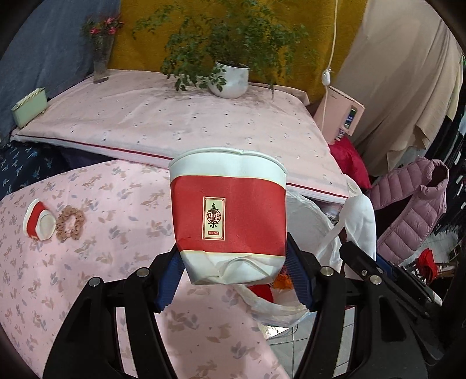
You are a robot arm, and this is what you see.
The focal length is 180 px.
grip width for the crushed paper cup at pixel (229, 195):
3 inches
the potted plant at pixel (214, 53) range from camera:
22 inches
